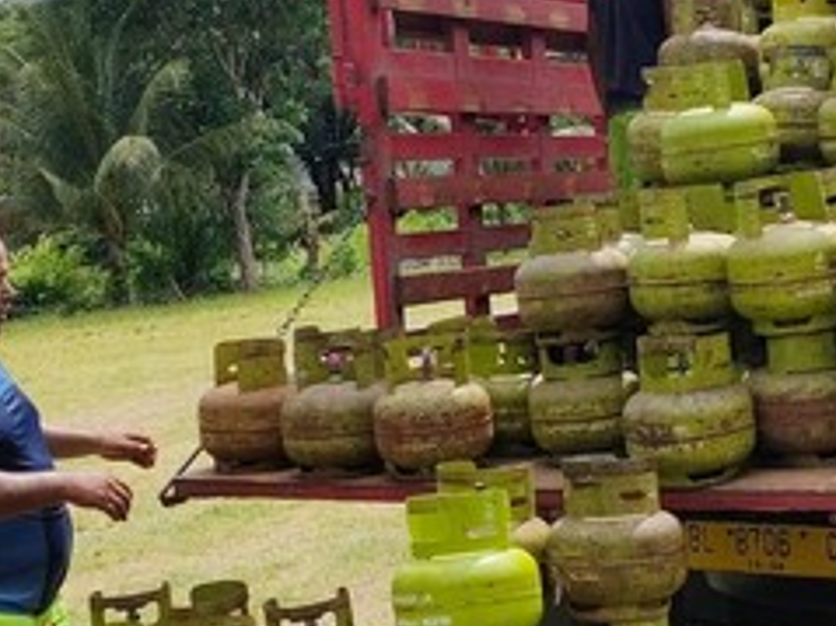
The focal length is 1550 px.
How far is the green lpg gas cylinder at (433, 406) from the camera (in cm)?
362.5
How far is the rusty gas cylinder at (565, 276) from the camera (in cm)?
355.7
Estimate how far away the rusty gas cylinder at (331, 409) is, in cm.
383.6
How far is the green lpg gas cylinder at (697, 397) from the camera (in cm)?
332.0
